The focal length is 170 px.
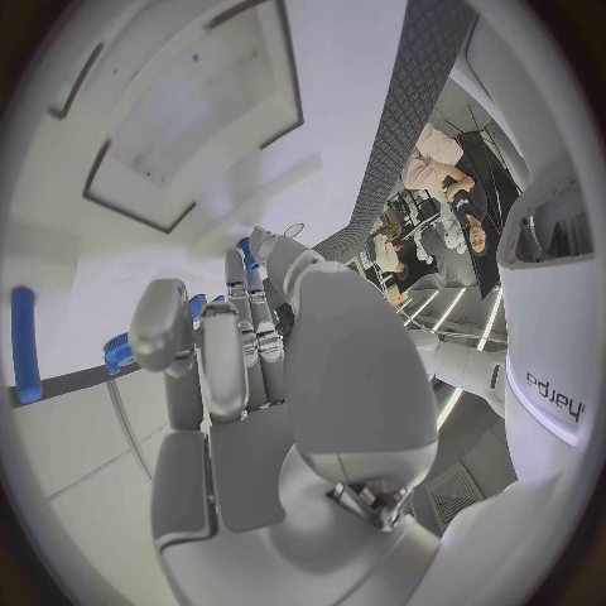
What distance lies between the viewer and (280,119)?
1.82 inches

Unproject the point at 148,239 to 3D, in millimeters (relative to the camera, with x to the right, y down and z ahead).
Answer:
(-84, -28, 72)

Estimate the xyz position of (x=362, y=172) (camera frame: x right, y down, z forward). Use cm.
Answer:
(6.2, -9.8, 13.7)

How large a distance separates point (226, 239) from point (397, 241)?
97.05 inches

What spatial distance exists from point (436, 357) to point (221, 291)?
510 mm

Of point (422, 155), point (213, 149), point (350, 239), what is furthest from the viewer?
point (422, 155)

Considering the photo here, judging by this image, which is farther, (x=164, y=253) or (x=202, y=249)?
(x=202, y=249)

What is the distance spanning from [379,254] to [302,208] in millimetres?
2034

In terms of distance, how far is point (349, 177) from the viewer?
134 millimetres

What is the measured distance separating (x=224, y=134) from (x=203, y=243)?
7.6cm

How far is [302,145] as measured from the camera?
8.1 centimetres

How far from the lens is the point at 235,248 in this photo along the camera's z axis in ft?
0.434

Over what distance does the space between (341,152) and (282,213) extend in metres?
0.059

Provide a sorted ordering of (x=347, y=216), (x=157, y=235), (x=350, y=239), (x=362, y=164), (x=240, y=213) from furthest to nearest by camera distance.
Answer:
(x=350, y=239) > (x=347, y=216) > (x=362, y=164) > (x=240, y=213) > (x=157, y=235)

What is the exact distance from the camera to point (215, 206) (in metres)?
0.084

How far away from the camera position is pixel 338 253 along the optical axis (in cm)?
40.4

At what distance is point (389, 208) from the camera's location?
1.881m

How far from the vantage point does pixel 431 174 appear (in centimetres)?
95.6

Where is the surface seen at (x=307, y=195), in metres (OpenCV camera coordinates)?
(0.008, -0.068, 0.126)

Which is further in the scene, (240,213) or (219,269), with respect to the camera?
(219,269)

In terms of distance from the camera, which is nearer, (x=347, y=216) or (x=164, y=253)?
(x=164, y=253)

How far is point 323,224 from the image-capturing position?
0.637ft

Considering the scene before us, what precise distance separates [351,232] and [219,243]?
255 mm
